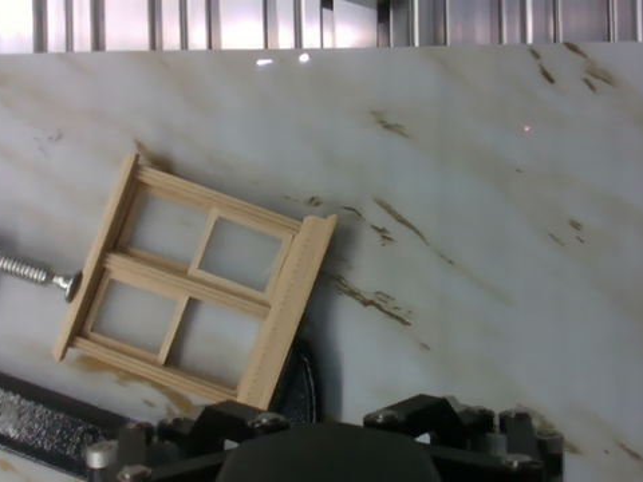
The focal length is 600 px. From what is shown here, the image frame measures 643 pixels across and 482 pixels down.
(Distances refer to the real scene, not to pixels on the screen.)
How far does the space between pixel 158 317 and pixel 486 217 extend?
240 millimetres

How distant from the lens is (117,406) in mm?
427

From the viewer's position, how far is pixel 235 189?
16.79 inches

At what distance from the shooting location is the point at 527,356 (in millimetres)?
426

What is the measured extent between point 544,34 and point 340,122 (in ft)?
0.519

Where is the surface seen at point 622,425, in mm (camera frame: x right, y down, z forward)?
(212, 130, 425)

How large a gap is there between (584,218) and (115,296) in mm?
332

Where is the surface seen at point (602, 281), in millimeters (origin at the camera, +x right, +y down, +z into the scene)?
(199, 29, 426)

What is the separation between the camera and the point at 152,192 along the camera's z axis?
42.0 cm

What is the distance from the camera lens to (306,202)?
0.426 m

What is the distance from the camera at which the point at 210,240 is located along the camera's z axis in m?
0.421

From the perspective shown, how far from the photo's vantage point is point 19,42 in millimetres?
428

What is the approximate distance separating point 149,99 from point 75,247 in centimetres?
11.5

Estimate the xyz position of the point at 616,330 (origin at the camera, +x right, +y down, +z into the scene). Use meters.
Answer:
(0.209, 0.063, 0.426)

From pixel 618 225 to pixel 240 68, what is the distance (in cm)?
28.9

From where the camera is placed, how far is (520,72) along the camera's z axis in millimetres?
425

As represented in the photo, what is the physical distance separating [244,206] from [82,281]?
0.118m

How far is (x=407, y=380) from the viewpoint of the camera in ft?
1.397
